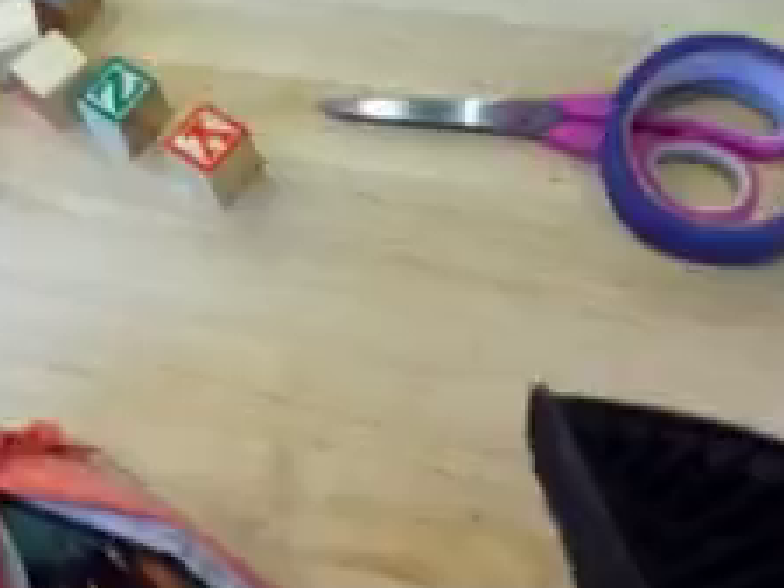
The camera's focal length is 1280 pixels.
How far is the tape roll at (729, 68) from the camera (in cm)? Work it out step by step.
Physical size: about 9.8 cm
Edge pixels: (697, 262), (752, 41)
Size in pixels = sqrt((752 - 697)^2 + (262 - 41)^2) = 228 px
Distance = focal length * physical size / size in pixels = 1280 * 9.8 / 228 = 55.0 cm
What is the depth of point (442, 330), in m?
0.548
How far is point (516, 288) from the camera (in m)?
0.551
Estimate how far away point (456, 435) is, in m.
0.525
